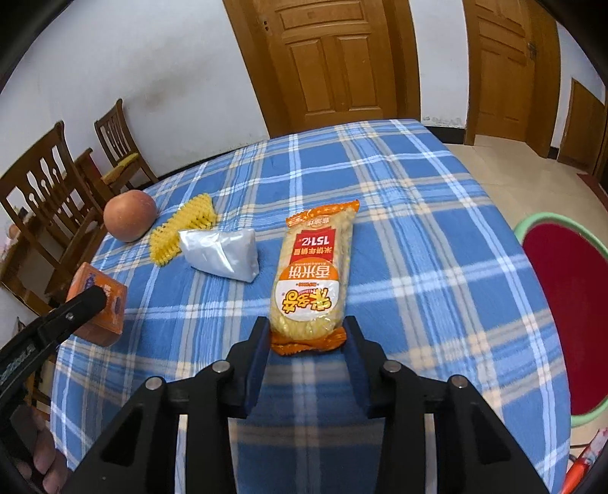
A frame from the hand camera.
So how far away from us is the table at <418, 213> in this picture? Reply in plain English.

Maybe 169 mm.

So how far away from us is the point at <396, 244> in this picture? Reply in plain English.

Maybe 157 mm.

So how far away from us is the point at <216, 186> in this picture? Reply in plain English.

Maybe 270 mm.

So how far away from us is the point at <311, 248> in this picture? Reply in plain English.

Maybe 132 mm.

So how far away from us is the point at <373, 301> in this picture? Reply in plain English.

Maybe 137 mm.

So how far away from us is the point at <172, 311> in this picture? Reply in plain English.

Maybe 168 mm.

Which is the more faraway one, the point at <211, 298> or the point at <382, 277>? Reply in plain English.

The point at <211, 298>, by depth.

